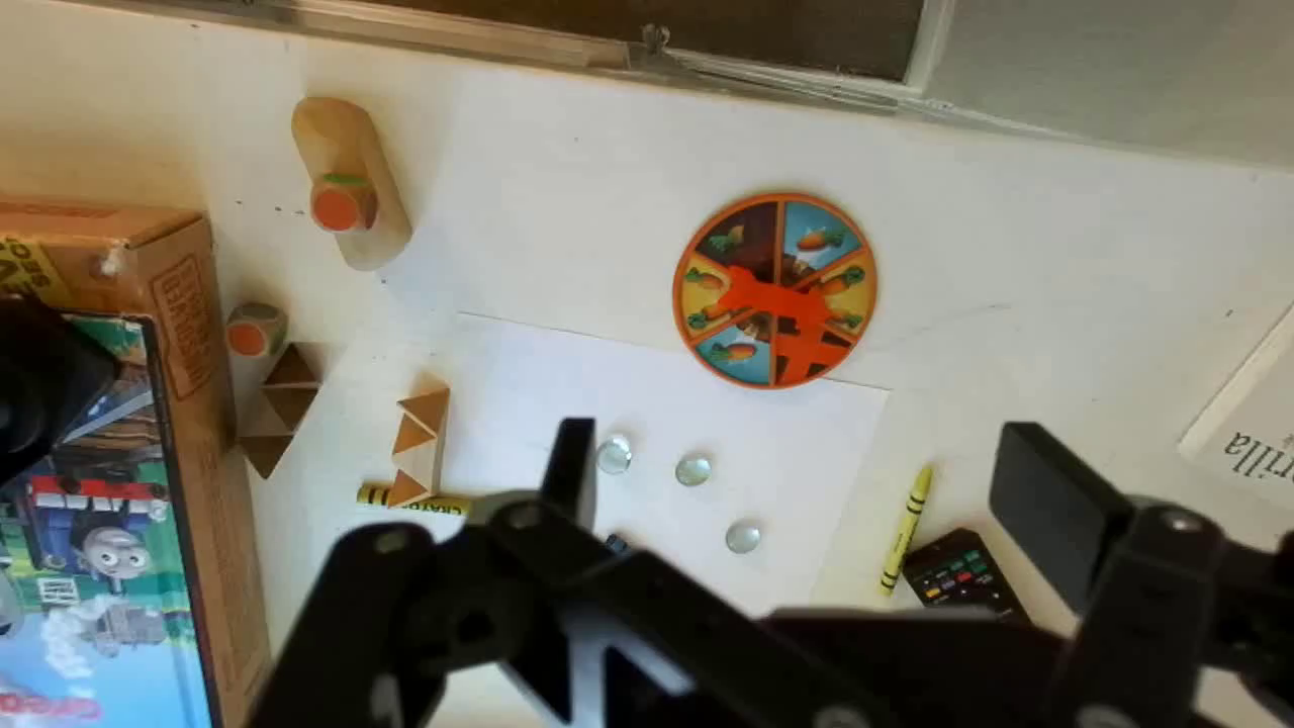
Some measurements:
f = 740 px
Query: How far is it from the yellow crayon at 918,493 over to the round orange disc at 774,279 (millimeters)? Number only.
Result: 145
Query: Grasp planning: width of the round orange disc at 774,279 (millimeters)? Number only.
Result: 95
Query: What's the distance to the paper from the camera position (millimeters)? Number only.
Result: 382
